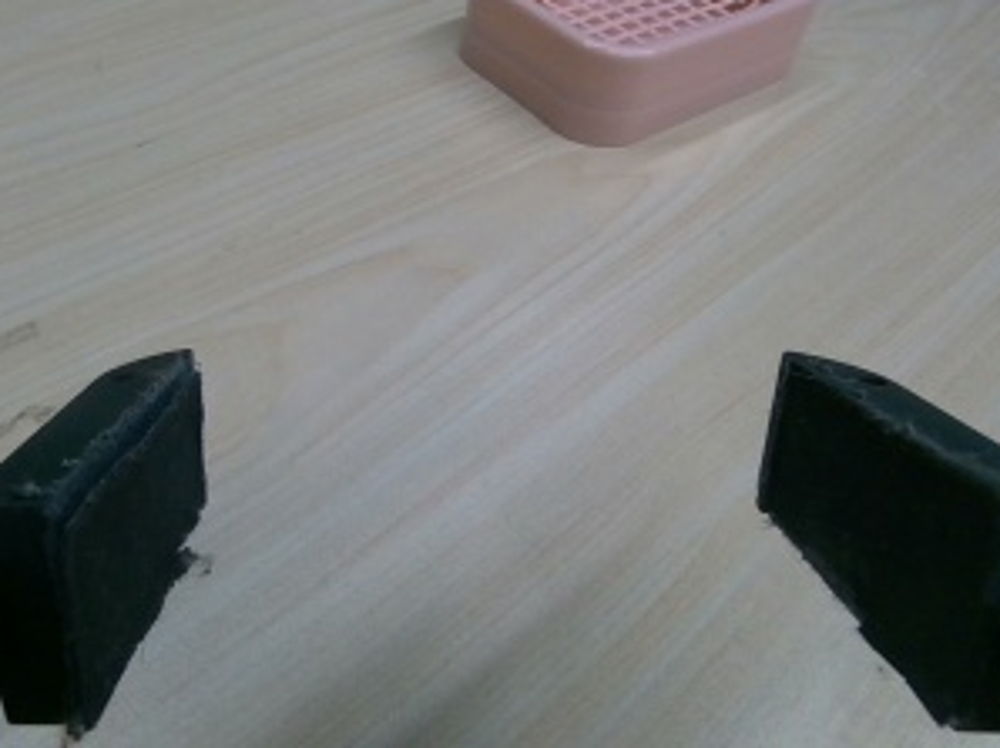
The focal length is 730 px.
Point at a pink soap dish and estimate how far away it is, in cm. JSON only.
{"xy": [595, 55], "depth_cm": 23.6}
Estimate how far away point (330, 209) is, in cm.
22.6
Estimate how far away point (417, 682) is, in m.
0.143
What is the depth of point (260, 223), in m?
0.220
